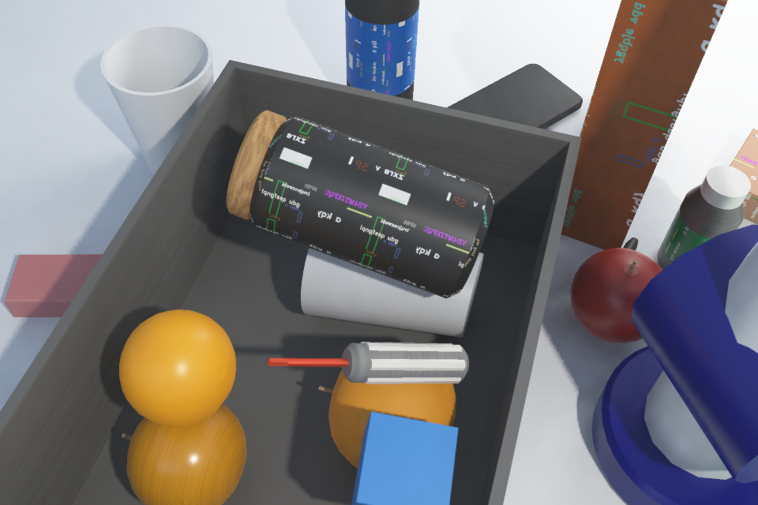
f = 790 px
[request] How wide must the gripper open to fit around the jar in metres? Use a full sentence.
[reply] The physical width of the jar comes out to 0.071 metres.
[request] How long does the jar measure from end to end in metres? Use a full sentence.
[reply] In the real world, the longest dimension of the jar is about 0.151 metres.
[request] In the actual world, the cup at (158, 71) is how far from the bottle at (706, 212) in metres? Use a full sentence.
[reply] Going straight from the cup at (158, 71) to the bottle at (706, 212) covers 0.438 metres.
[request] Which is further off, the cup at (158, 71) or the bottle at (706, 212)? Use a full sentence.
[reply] In this photo, of the cup at (158, 71) and the bottle at (706, 212), the more distant one is the cup.
